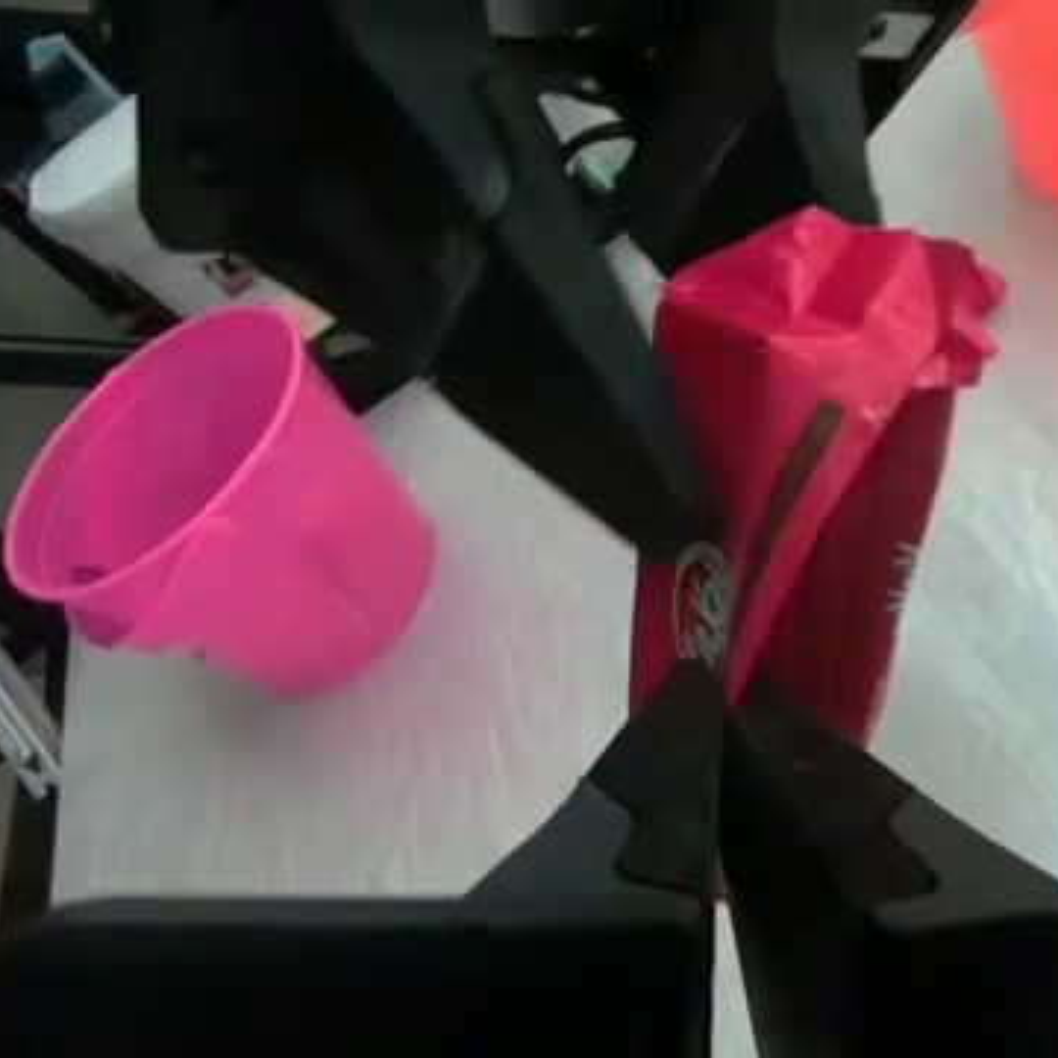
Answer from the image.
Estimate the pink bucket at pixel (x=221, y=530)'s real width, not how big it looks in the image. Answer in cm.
12.9 cm.
